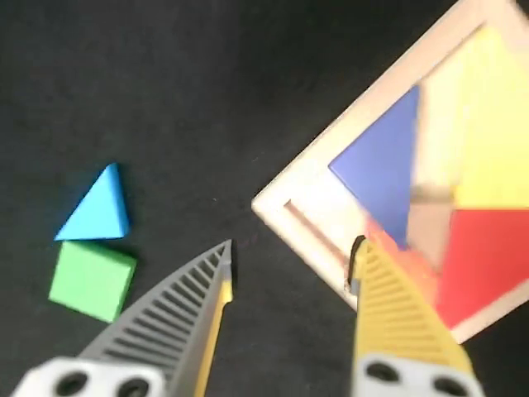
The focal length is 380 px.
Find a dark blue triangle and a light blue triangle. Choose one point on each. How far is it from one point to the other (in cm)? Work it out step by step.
Dark blue triangle: pixel (384, 165), depth ≈ 15.4 cm
Light blue triangle: pixel (95, 211), depth ≈ 17.1 cm
Gap in the image plane ≈ 12.7 cm
Depth gap = 17.1 − 15.4 = 1.7 cm
Total distance = √(gap in the image plane² + depth gap²) = √(12.7² + 1.7²) = 12.8 cm
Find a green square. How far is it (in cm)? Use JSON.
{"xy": [93, 280], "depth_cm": 18.2}
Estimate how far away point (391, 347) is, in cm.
8.2
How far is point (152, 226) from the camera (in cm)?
18.0
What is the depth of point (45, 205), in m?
0.181
